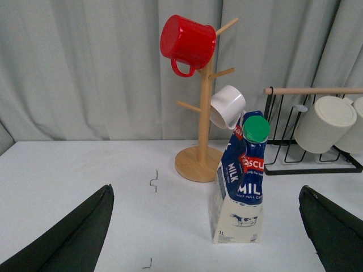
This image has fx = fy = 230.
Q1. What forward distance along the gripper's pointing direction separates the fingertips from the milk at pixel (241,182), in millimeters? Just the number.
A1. 133

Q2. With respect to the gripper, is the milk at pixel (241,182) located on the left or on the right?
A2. right

